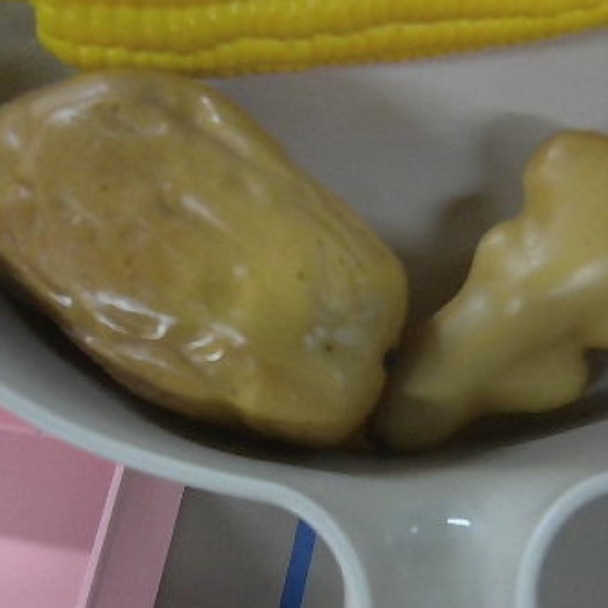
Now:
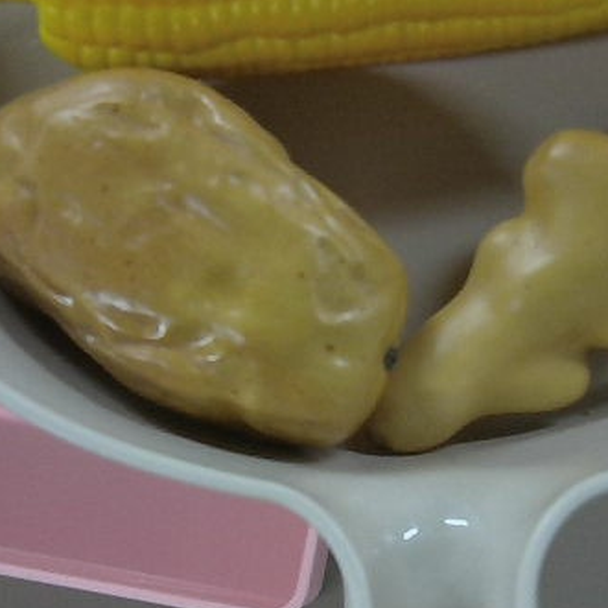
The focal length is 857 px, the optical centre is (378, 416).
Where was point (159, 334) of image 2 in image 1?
moved
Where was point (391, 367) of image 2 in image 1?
moved
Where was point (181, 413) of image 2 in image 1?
moved
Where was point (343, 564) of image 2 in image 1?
moved
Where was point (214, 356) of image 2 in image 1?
moved
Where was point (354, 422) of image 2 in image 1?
moved
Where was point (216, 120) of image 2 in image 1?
moved
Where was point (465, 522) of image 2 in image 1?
moved
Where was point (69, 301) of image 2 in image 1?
moved
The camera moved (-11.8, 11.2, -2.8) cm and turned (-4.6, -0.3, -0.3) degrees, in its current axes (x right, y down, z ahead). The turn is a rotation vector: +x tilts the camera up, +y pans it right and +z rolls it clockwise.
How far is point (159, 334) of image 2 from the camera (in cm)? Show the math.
Same point in image 1: it moved, so can't triangulate
Depth ~ 15.2 cm
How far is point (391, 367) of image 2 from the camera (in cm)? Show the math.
Same point in image 1: it moved, so can't triangulate
Depth ~ 16.8 cm
